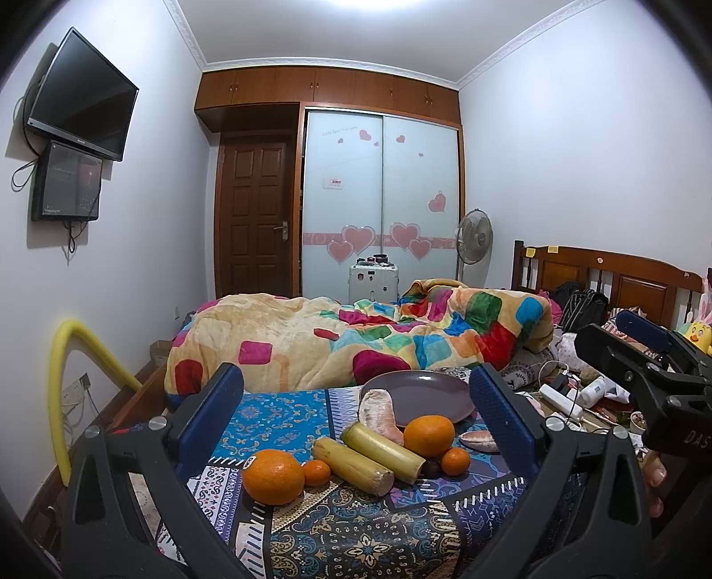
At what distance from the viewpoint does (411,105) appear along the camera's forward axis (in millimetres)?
2140

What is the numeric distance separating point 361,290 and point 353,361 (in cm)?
135.4

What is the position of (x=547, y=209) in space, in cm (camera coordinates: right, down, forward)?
(123.5, -49.9, 140.9)

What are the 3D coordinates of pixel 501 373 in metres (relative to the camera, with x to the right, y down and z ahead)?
(0.465, 0.275, 0.758)

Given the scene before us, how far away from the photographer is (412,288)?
1.427 meters

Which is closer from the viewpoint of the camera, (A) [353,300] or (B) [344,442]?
(B) [344,442]

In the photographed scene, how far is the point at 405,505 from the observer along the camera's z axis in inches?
8.42

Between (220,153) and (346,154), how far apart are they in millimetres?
1461

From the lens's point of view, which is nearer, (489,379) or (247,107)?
(489,379)

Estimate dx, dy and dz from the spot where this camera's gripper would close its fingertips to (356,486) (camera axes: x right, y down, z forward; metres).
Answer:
(0.000, 0.182, 0.110)

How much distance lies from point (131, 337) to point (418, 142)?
8.924 feet

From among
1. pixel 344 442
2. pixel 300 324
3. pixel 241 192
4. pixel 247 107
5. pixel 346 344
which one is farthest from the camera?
pixel 241 192

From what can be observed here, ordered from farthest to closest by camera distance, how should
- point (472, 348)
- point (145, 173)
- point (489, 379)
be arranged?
1. point (145, 173)
2. point (472, 348)
3. point (489, 379)

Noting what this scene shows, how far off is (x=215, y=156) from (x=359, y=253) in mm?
1932

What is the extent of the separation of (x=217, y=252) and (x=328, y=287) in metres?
1.337

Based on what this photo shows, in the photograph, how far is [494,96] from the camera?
1690 mm

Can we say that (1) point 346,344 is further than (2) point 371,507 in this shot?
Yes

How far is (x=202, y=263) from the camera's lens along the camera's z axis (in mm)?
2530

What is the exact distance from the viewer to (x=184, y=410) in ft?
0.238

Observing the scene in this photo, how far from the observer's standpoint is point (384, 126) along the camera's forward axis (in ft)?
7.103

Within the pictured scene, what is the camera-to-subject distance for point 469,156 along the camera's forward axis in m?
2.215

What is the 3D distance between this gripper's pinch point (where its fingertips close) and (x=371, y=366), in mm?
542

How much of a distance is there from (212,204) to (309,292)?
148.7cm

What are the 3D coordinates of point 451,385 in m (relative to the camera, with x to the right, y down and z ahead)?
(0.175, 0.182, 0.462)

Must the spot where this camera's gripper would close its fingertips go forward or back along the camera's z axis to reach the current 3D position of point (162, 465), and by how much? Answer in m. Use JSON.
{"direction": "back", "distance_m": 0.085}

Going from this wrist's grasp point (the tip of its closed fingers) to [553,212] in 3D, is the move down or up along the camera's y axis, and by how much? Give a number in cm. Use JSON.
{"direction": "up", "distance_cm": 50.8}

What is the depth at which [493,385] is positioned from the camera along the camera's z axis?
92 millimetres
